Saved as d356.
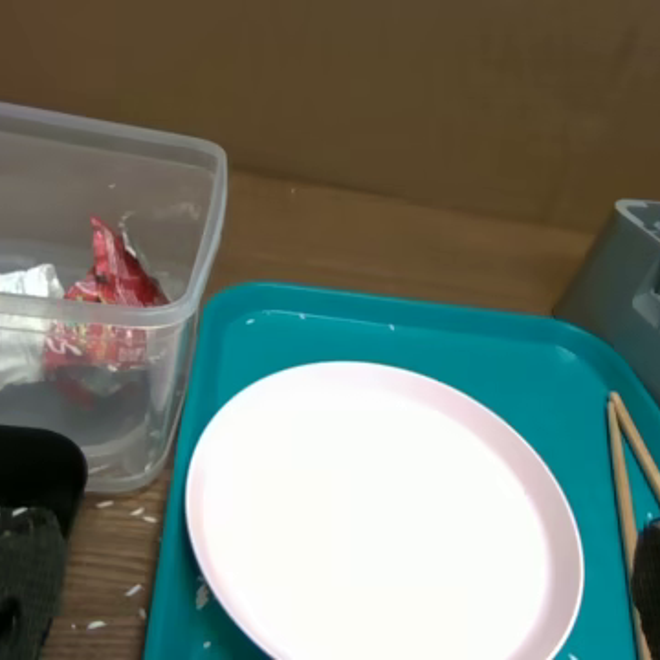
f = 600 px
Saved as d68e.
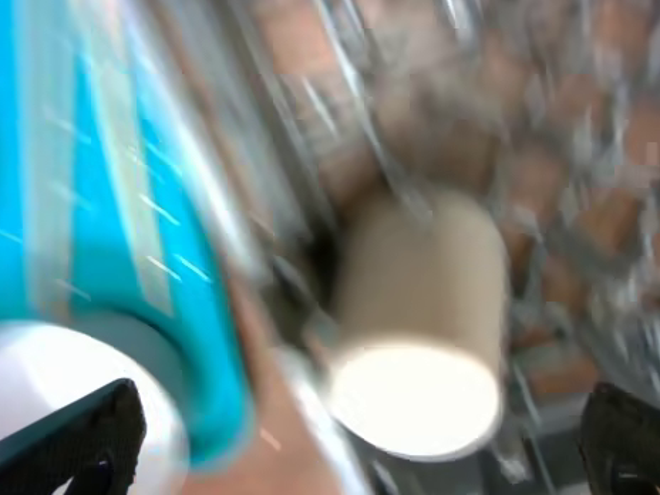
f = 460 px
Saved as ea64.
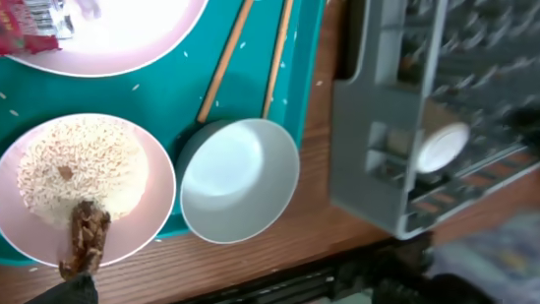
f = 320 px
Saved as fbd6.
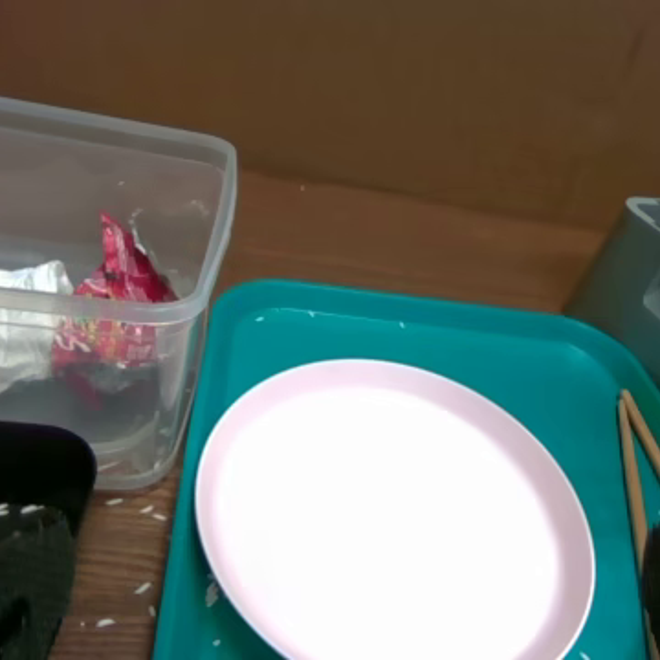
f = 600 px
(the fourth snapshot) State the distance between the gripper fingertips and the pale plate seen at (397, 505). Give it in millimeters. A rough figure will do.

206

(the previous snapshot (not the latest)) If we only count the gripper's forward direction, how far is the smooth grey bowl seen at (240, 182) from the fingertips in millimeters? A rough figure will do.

230

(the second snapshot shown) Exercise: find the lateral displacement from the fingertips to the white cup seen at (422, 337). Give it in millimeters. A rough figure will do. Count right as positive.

+19

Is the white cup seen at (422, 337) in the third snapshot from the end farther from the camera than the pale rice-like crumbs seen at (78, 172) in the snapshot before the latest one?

No.

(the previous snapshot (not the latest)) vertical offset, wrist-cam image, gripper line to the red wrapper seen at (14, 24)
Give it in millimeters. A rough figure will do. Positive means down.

-72

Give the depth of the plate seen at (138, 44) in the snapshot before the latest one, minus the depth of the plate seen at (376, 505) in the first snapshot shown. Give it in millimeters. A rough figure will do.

-59

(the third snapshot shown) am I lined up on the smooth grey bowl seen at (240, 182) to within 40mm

No.

